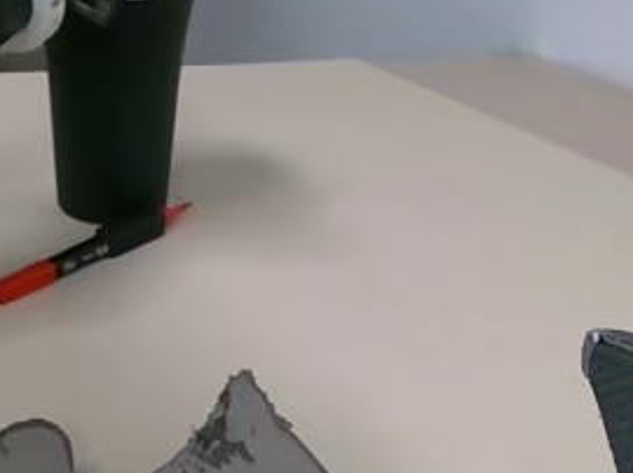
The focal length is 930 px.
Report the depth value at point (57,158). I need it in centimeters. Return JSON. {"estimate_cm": 47.7}
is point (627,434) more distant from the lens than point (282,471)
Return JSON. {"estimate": false}
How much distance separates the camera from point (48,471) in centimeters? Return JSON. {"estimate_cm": 26.8}
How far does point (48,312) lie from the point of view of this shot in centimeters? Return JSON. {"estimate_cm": 38.2}
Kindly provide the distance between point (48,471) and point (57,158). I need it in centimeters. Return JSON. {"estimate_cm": 24.4}
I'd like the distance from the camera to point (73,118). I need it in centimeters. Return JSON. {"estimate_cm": 45.5}
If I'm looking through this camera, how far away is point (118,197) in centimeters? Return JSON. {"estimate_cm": 47.2}
